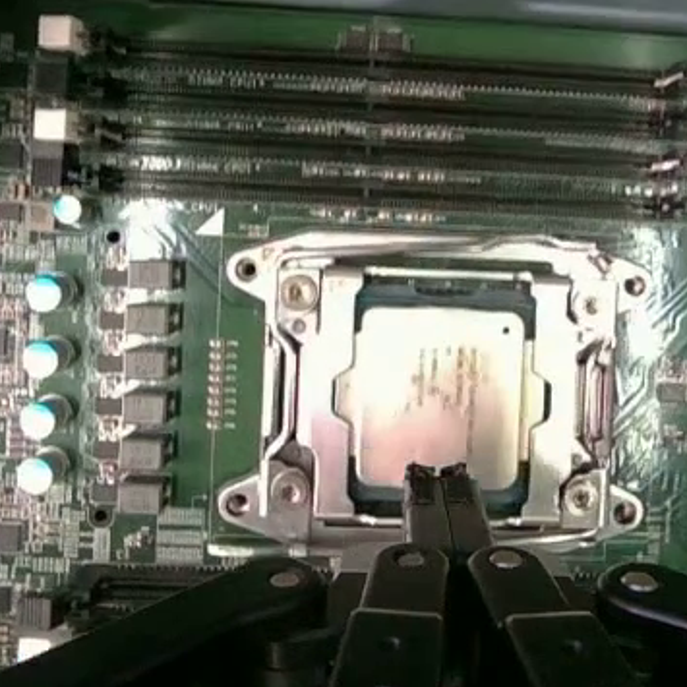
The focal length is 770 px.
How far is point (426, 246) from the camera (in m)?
0.187
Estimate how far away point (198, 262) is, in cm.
18.5
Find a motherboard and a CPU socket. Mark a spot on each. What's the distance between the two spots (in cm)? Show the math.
Motherboard: at (148, 279), depth ~ 17.8 cm
CPU socket: at (428, 349), depth ~ 18.1 cm
Gap in the image plane ~ 6.7 cm
Depth gap = 18.1 - 17.8 = 0.3 cm
Distance = sqrt(gap in the image plane**2 + depth gap**2) = sqrt(6.7**2 + 0.3**2) = 6.7 cm
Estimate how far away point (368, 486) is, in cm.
18.3
